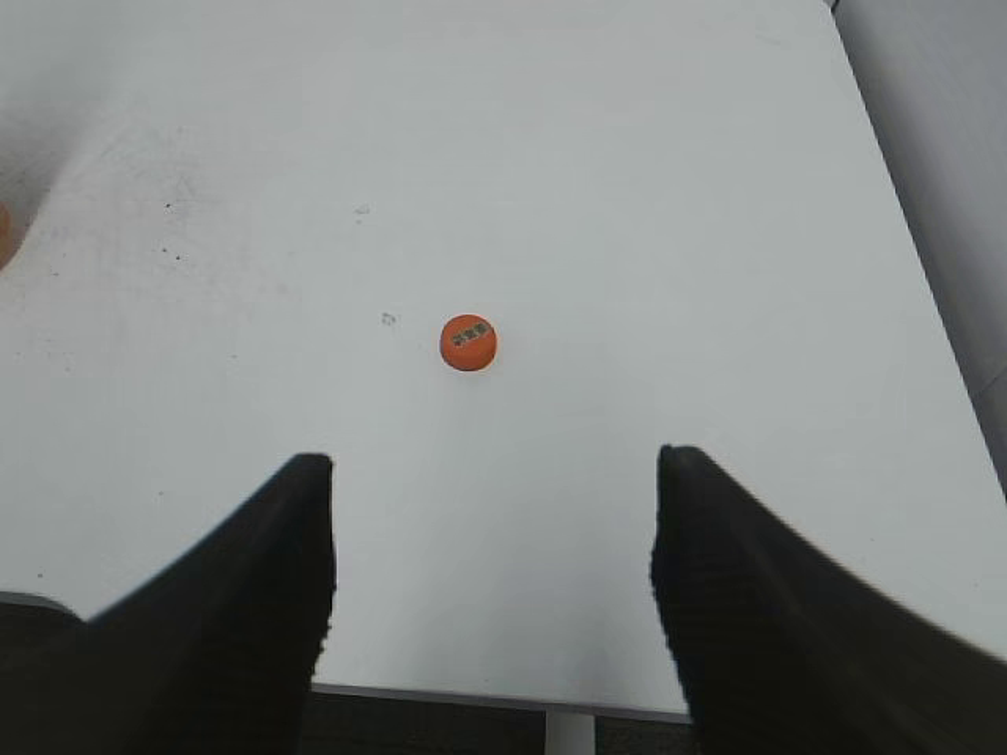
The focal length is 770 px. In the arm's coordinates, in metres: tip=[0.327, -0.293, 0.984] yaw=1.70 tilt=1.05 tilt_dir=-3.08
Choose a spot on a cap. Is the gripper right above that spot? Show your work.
Cap: pixel (469, 340)
Where the gripper would land: (423, 746)
Offset right in the image ≈ 0.015 m
Offset up in the image ≈ 0.184 m
Image right, in the arm's axes = (cos(yaw), sin(yaw)) = (cos(1.70), sin(1.70)) = (-0.129, 0.992)
Image up, in the arm's axes = (-sin(yaw), cos(yaw)) = (-0.992, -0.129)
Move = offset right × image right + offset up × image up = 0.015 × (-0.129, 0.992) + 0.184 × (-0.992, -0.129) = (-0.184, -0.009) m
Target = tip + move = (0.327, -0.293) + (-0.184, -0.009) = (0.143, -0.302) m
Length of the move = √((-0.184)² + (-0.009)²) = 0.184 m
Lined up (within 0.02 m)? 0.184 ≥ 0.02, so no
